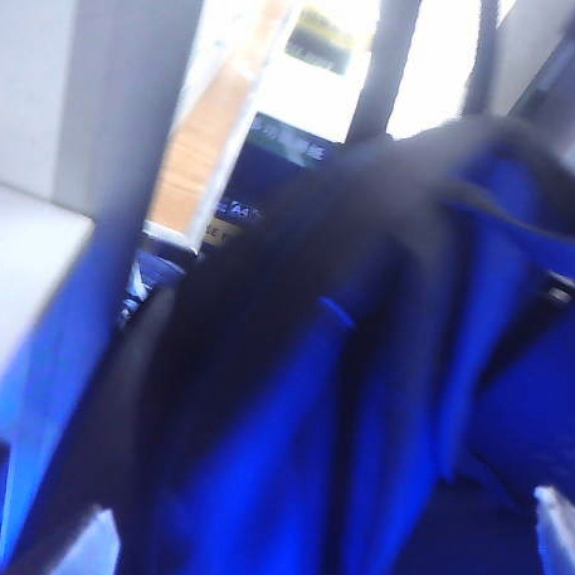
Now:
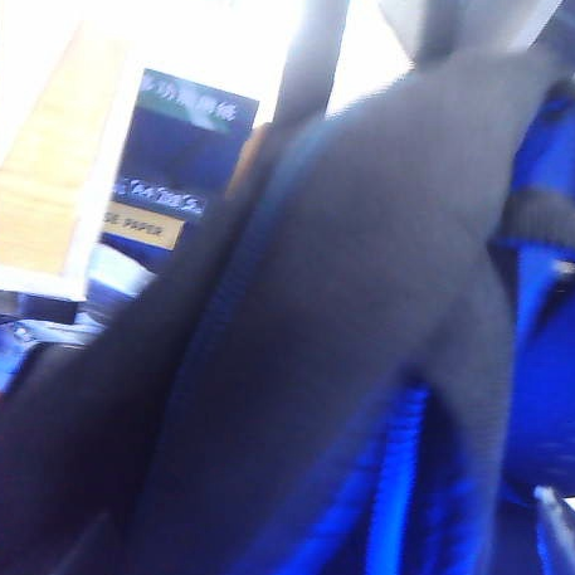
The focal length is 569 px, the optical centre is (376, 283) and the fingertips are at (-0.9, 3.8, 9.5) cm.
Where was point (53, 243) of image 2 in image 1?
[182, 213]
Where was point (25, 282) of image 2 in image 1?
[163, 234]
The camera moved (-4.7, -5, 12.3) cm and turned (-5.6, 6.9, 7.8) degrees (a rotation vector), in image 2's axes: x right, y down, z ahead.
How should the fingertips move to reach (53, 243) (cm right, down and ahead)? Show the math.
In image 1: (182, 213)
Lens distortion: small
Corrected for the turn = (182, 213) rotated by (5.6, -6.9, -7.8) degrees = (86, 185)
Parallax in y = 185 - 243 = -58 px
Pixels from centre = 185 - 283 = -98 px
Depth = (focal length * move down - pixels from centre * move ahead) / parallax = (569 * (-5) - (-98) * 12.3) / (-58) = (-2845 - (-1205.4)) / (-58) = -1639.6 / (-58) = 28.3 cm
Right of the camera ≈ -15.9 cm
Down from the camera ≈ -2.0 cm
Offset = (right, down, depth) - fingertips = (-15.9, -2.0, 28.3) - (-0.9, 3.8, 9.5) = (-15.0, -5.8, 18.8) cm
Between the fingers? no
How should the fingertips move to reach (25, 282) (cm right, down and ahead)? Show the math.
In image 1: (163, 234)
Lens distortion: small
Corrected for the turn = (163, 234) rotated by (5.6, -6.9, -7.8) degrees = (69, 210)
Parallax in y = 210 - 282 = -72 px
Pixels from centre = 210 - 283 = -73 px
Depth = (focal length * move down - pixels from centre * move ahead) / parallax = (569 * (-5) - (-73) * 12.3) / (-72) = (-2845 - (-897.9)) / (-72) = -1947.1 / (-72) = 27.0 cm
Right of the camera ≈ -16.5 cm
Down from the camera ≈ 0.0 cm
Offset = (right, down, depth) - fingertips = (-16.5, 0.0, 27.0) - (-0.9, 3.8, 9.5) = (-15.6, -3.8, 17.5) cm
Between the fingers? no
